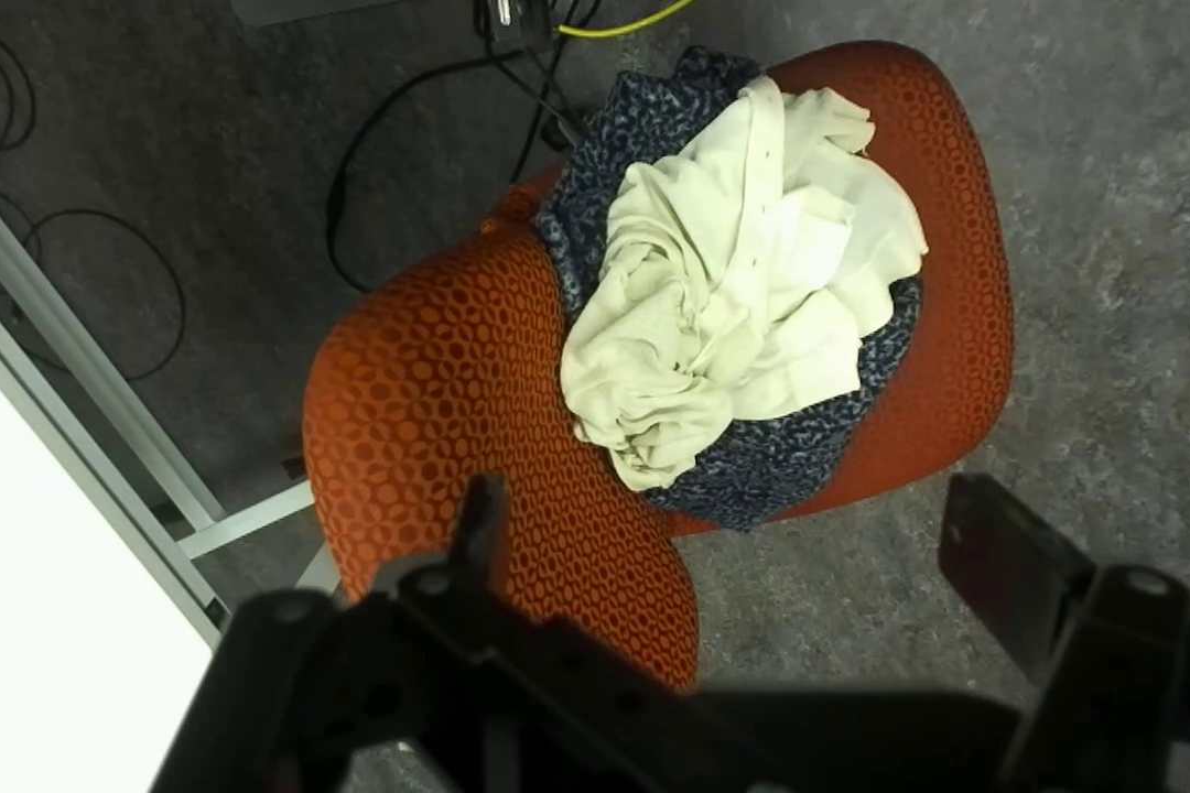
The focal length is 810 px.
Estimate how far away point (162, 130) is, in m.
1.423
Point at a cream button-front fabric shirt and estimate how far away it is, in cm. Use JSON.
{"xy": [765, 235], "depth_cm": 69.3}
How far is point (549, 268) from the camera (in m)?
0.673
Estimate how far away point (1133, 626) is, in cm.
10.1
